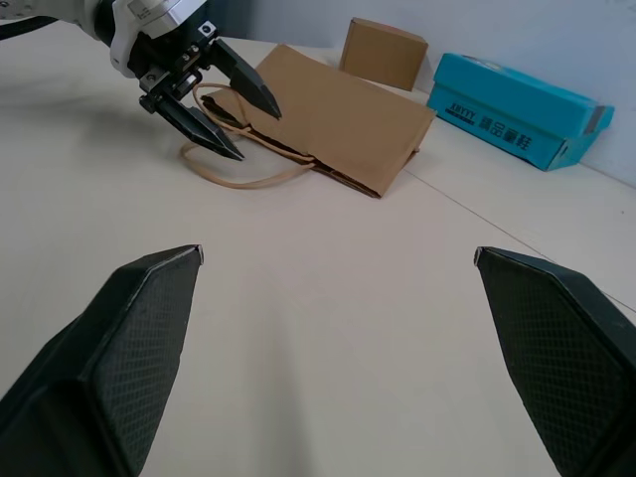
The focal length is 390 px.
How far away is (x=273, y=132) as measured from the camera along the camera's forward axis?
0.374 m

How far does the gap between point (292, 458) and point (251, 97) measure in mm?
257

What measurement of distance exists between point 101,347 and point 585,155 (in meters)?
0.788

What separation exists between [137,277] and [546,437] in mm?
80

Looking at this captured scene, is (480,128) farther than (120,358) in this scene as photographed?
Yes

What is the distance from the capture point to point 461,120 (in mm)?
627

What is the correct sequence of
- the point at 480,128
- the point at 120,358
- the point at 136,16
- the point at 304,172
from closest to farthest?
the point at 120,358 → the point at 136,16 → the point at 304,172 → the point at 480,128

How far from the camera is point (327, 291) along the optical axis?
233 millimetres

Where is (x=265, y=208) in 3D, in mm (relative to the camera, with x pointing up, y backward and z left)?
(20, -292, 34)

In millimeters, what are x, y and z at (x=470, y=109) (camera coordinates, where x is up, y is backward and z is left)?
(196, -612, -248)

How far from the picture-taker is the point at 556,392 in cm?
6.8

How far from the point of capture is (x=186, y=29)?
0.272 m

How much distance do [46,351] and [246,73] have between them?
0.922 ft

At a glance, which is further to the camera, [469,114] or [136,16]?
[469,114]

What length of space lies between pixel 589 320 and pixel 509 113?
598mm

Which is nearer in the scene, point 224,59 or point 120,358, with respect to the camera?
point 120,358

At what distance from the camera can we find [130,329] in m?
0.063

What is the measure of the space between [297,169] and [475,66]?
0.406 m

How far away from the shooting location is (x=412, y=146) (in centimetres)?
37.8

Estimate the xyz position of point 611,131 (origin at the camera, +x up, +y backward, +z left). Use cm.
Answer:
(16.6, -62.8, -48.5)

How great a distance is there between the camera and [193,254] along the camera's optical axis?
3.82 inches

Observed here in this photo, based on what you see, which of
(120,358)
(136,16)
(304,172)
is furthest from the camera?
(304,172)

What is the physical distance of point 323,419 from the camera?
0.166 metres
